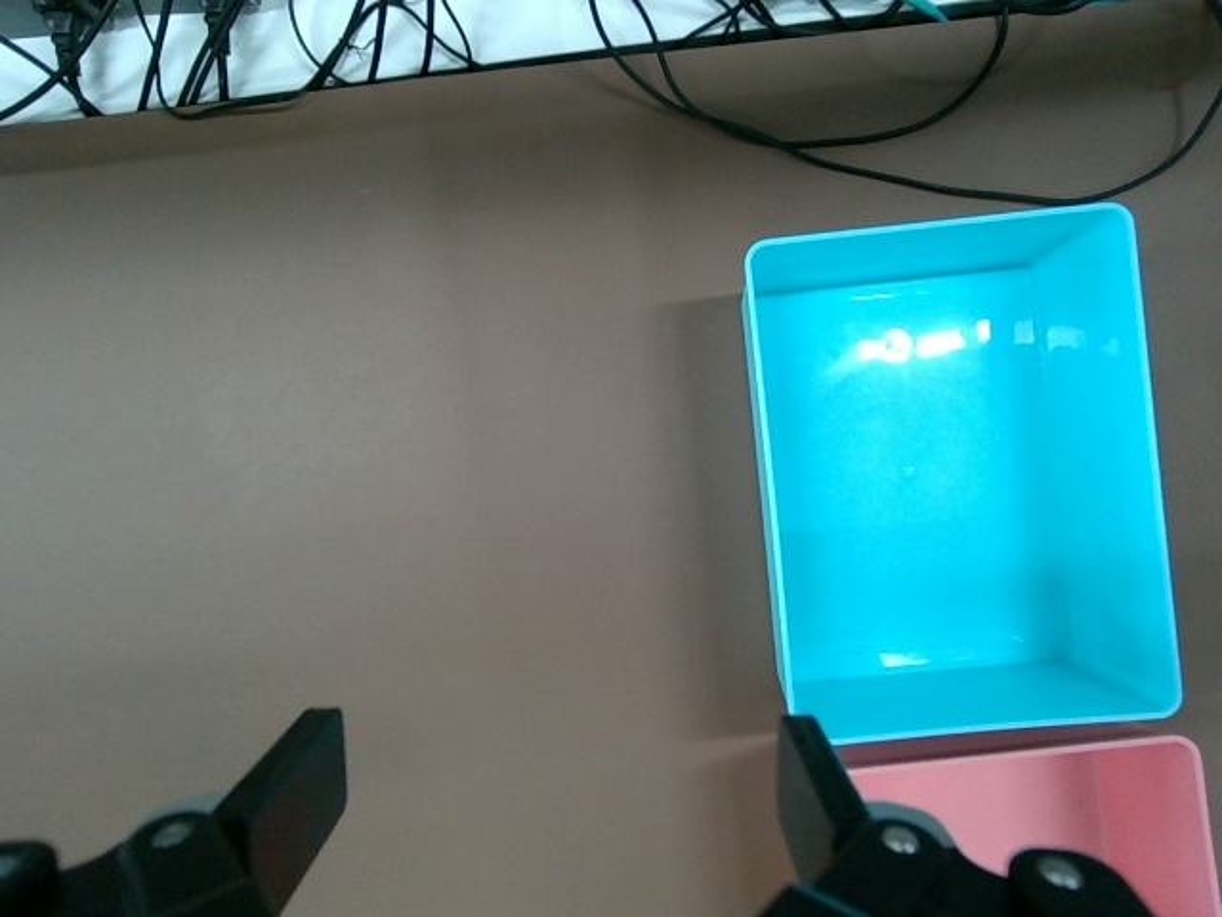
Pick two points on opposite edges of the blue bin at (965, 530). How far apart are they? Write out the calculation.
Physical size ≈ 32.0 cm
Edge pixels: (935, 222), (984, 728)
Apparent size = sqrt((984 - 935)^2 + (728 - 222)^2) = 508 px
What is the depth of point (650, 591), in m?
0.567
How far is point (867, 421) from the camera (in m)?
0.561
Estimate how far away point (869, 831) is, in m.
0.107
